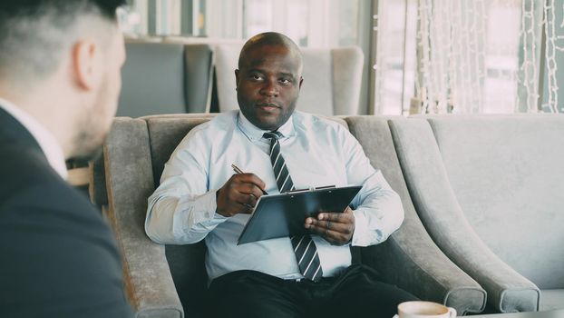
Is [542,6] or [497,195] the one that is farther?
[542,6]

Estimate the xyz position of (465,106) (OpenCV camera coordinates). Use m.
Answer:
(1.12, -0.32, 4.45)

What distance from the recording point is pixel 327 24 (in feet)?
20.3

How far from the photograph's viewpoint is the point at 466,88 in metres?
4.44

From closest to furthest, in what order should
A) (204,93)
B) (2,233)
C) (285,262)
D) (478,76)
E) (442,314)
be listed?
1. (2,233)
2. (442,314)
3. (285,262)
4. (204,93)
5. (478,76)

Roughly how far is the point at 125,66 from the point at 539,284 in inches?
85.4

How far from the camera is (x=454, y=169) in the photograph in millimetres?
2395

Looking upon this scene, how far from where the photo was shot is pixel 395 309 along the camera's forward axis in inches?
70.9

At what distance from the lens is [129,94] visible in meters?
3.60

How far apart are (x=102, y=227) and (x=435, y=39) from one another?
4.35 meters

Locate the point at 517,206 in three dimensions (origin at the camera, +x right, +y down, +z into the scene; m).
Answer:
(0.78, 0.16, 2.40)

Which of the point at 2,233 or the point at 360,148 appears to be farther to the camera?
the point at 360,148

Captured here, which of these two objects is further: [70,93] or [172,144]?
[172,144]

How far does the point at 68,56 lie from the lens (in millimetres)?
720

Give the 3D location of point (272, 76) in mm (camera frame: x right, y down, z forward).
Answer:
(-27, -236, 2098)

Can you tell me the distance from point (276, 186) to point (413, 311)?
2.54 feet

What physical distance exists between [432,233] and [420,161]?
25 centimetres

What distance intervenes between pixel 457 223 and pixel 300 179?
0.49 meters

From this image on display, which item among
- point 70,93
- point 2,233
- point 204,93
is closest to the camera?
point 2,233

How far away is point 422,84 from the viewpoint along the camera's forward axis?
5.07 meters

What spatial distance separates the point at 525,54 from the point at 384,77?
1880 mm

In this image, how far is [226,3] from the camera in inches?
239

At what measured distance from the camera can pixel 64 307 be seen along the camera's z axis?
1.89 ft
